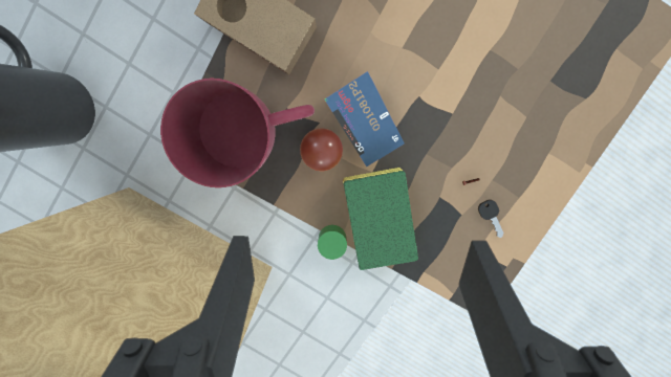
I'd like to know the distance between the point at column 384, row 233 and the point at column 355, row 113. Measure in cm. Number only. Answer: 12
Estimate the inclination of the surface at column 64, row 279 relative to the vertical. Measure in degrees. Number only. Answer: 0
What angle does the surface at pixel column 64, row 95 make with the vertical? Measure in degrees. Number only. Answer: 0
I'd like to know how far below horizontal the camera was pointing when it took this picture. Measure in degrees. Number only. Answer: 79
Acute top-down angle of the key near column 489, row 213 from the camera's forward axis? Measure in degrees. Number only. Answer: 27
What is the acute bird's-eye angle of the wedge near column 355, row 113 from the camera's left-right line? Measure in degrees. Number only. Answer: 58
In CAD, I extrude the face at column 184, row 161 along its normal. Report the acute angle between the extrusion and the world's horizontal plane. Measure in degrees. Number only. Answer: 3
